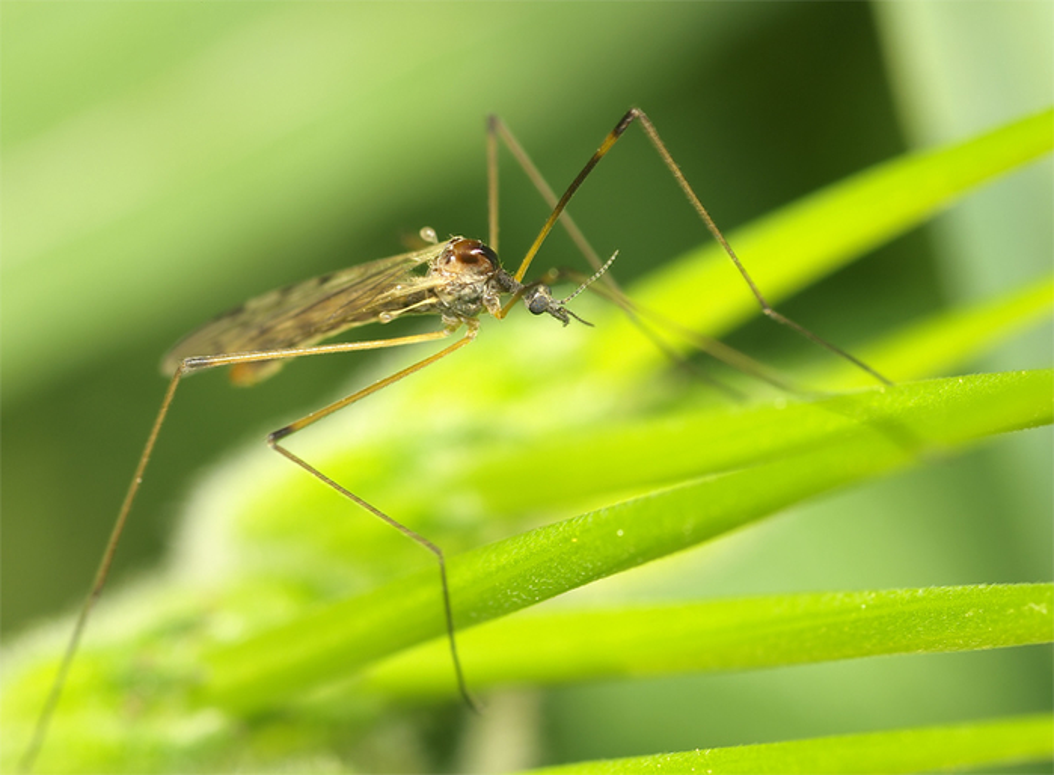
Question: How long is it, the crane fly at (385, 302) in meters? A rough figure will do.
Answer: About 0.02 meters.

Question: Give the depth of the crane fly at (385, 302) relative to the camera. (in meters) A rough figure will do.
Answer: About 0.04 meters.

